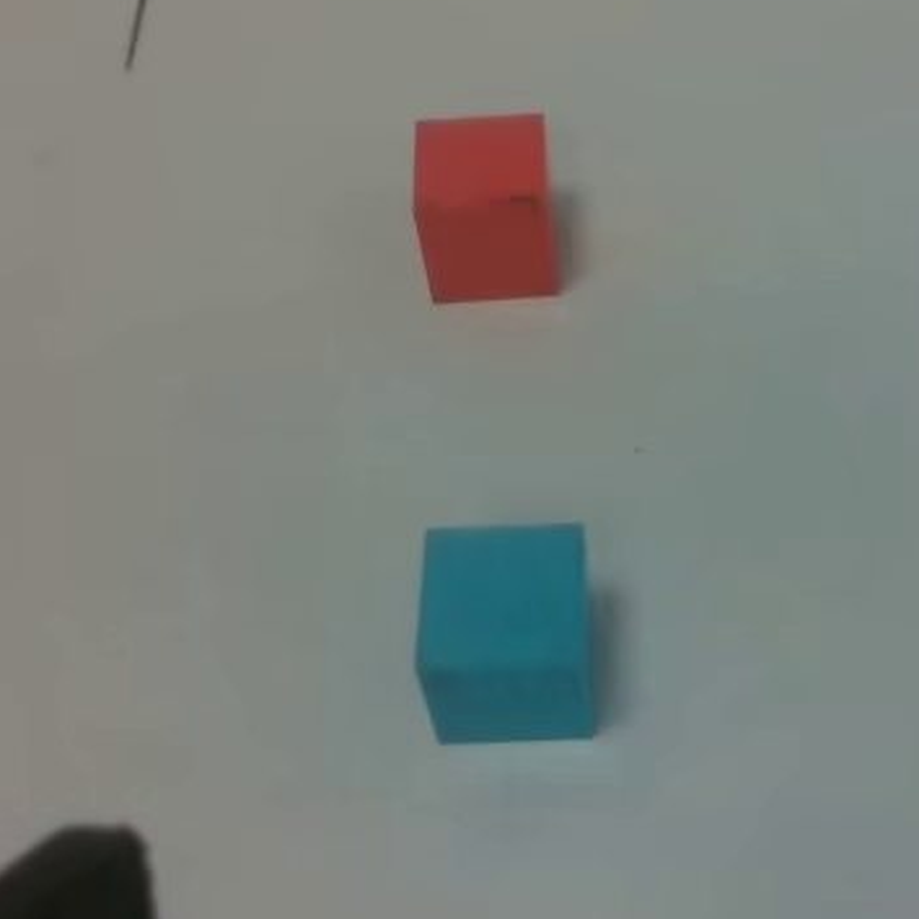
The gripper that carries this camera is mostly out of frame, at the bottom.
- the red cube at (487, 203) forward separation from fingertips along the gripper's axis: 35.0 centimetres.
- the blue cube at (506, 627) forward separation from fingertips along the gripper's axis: 22.8 centimetres.
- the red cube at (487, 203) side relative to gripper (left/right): Left.
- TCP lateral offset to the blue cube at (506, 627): Left: 3.7 centimetres.
